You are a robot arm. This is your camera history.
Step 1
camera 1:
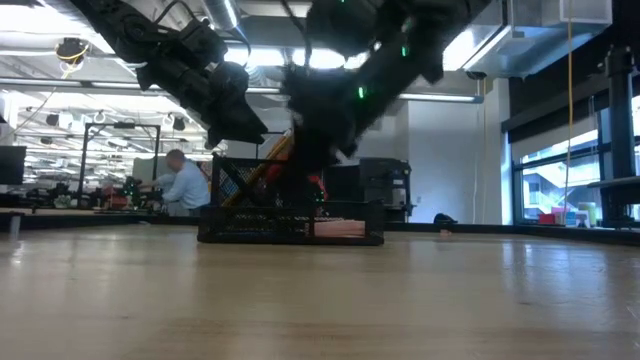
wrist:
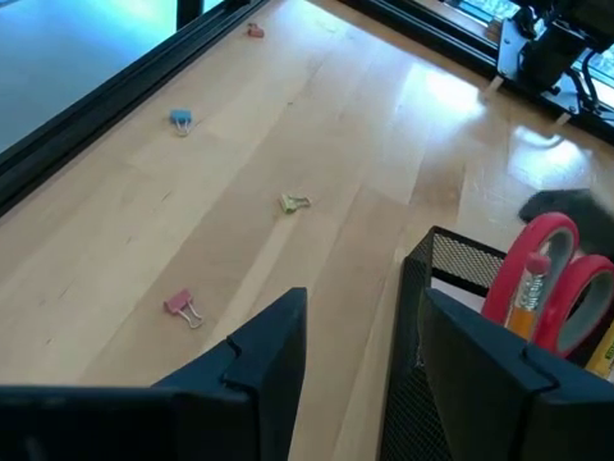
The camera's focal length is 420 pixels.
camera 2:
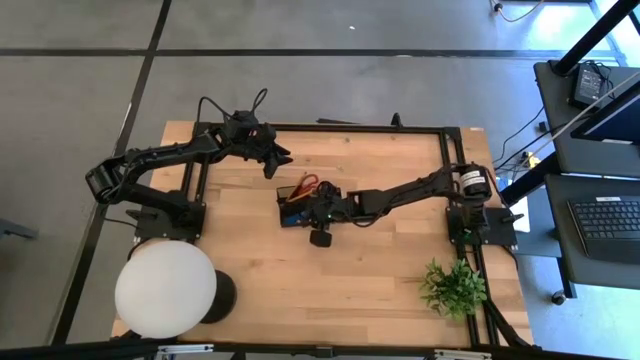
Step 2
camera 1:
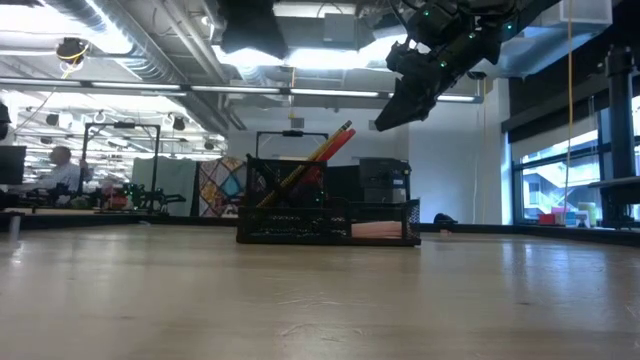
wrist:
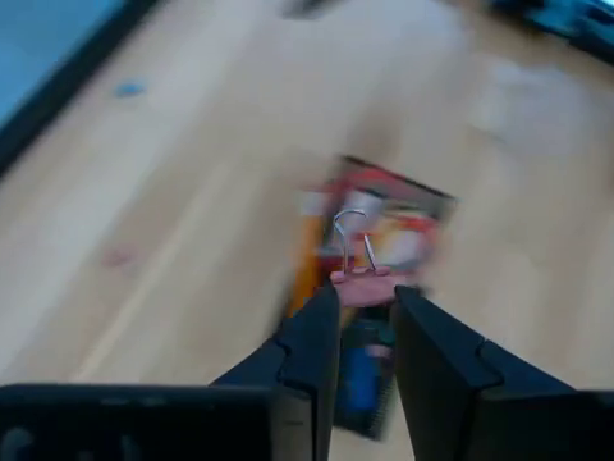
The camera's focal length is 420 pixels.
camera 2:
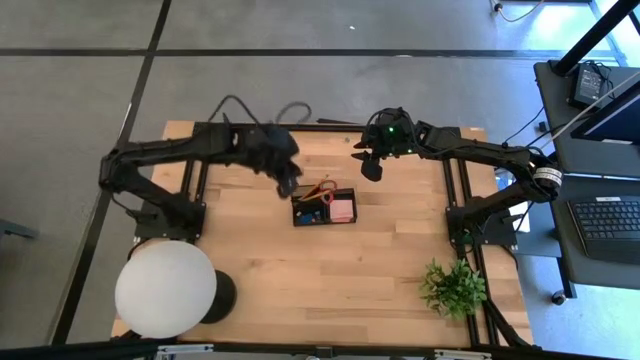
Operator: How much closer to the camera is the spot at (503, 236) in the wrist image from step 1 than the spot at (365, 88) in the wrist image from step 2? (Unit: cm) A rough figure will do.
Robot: 7 cm
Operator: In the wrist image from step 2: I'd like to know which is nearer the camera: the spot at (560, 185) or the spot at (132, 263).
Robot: The spot at (132, 263)
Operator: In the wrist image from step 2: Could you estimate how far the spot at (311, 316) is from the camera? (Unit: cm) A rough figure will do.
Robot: Around 8 cm
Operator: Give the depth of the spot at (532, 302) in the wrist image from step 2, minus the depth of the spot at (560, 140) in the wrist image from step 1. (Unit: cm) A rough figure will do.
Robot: -14 cm
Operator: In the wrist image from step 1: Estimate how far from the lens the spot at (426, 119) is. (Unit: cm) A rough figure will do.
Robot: Around 46 cm
